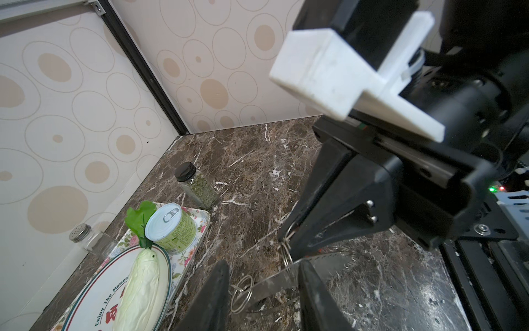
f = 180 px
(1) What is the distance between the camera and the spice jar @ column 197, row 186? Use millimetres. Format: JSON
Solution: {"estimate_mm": 390}
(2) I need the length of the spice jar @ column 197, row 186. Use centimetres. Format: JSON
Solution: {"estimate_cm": 11.3}
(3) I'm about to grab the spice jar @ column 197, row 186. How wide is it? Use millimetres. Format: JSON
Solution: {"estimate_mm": 51}
